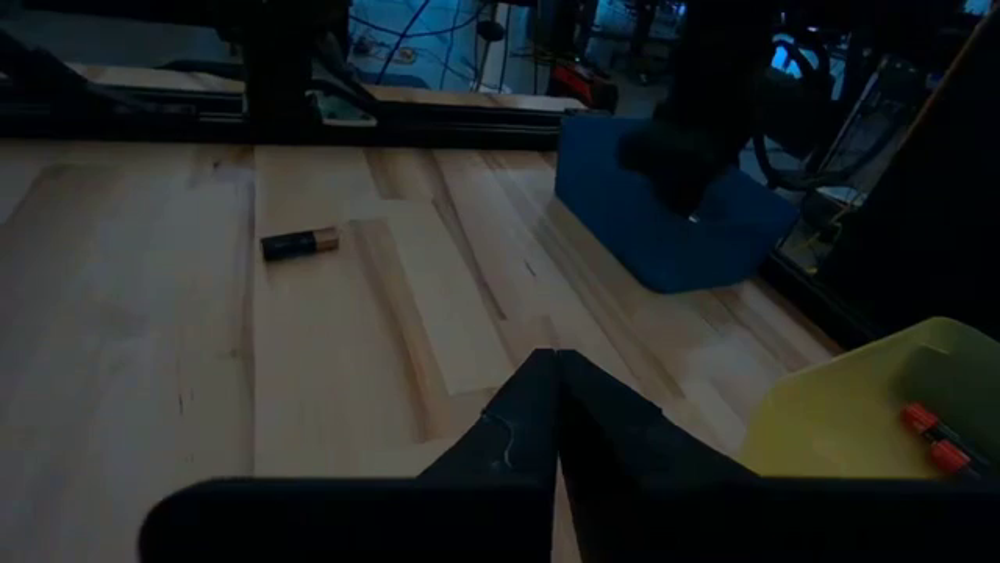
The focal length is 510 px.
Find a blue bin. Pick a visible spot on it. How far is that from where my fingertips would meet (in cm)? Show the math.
Where the fingertips would meet: pixel (553, 370), depth ~ 10.9 cm
Blue bin: pixel (682, 255), depth ~ 36.7 cm
Ahead = object depth - fingertip depth = 36.7 - 10.9 = 25.8 cm
Right of the fingertips ~ 11.8 cm
Down from the fingertips ~ -3.9 cm
Straight-line distance = sqrt(ahead**2 + right**2 + down**2) = sqrt(25.8**2 + 11.8**2 + (-3.9)**2) = 28.6 cm
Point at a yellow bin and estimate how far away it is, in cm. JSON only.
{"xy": [828, 430], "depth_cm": 29.0}
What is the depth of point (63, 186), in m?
0.341
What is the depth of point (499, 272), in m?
0.358
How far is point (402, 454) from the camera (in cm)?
23.2
